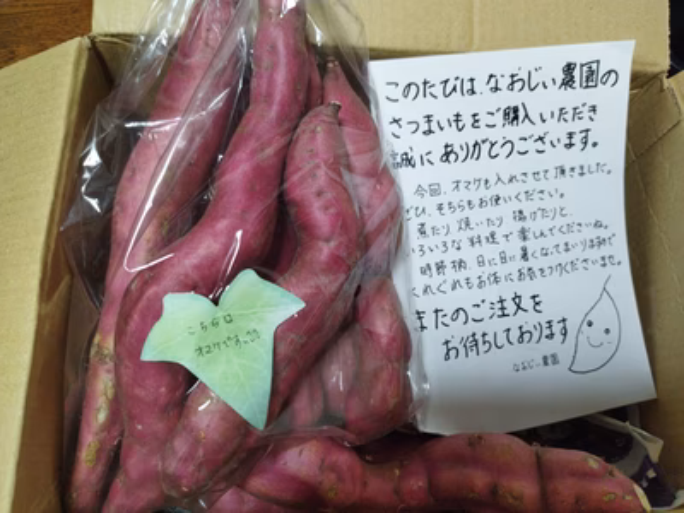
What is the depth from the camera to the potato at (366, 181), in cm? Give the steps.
Edge pixels: (336, 61), (387, 272)
Real size across the view ≈ 13.9 cm
Size in the image = √((387 - 336)² + (272 - 61)²) = 217 px
Focal length ≈ 530 px
Depth = focal length · real size / size in the image = 530 · 13.9 / 217 = 33.9 cm
